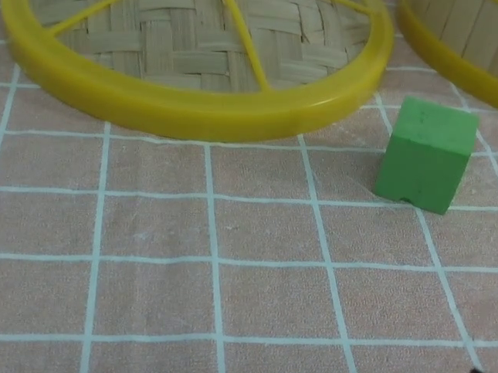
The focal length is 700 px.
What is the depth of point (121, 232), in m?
0.29
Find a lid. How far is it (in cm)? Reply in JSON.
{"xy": [191, 103], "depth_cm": 33.2}
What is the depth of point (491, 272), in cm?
29.9
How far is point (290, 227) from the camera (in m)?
0.30
